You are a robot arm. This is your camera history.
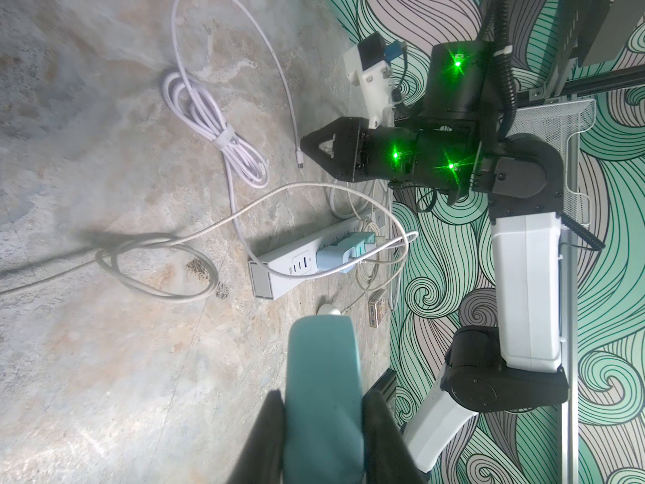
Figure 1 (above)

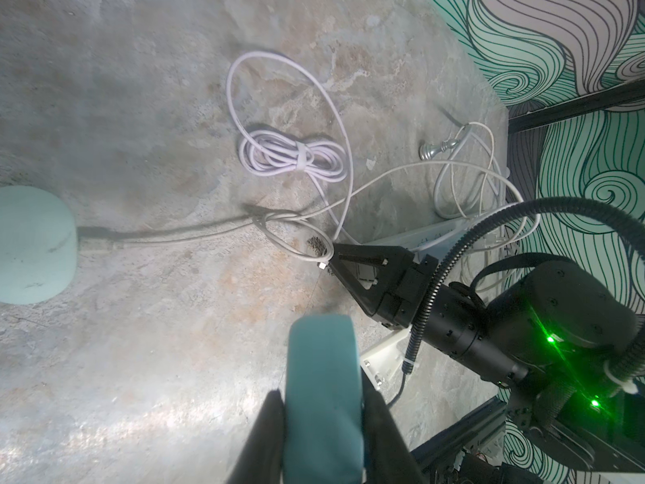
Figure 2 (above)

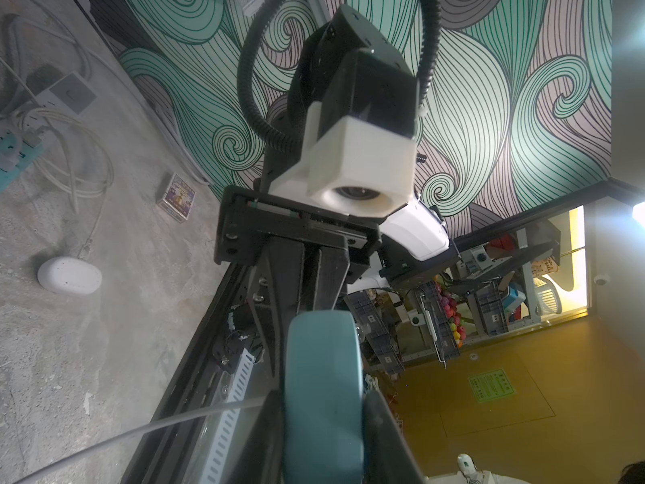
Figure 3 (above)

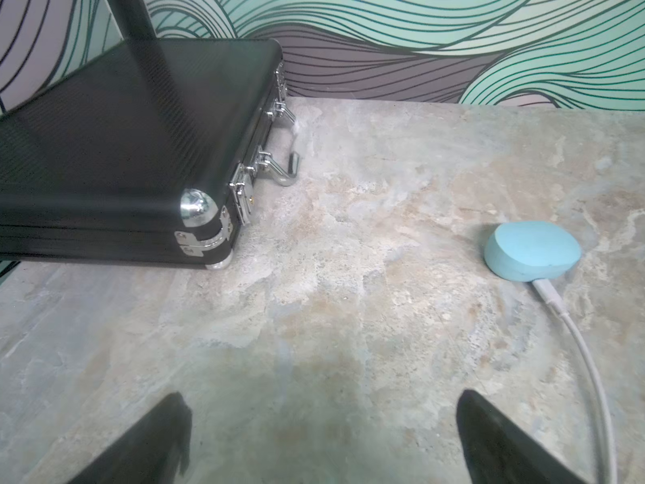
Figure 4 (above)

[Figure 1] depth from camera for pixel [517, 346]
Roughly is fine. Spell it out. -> three hundred four millimetres
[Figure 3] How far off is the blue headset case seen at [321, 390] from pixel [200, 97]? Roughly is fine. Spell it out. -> seven hundred forty-six millimetres
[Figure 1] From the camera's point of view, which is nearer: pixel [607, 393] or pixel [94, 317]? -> pixel [94, 317]
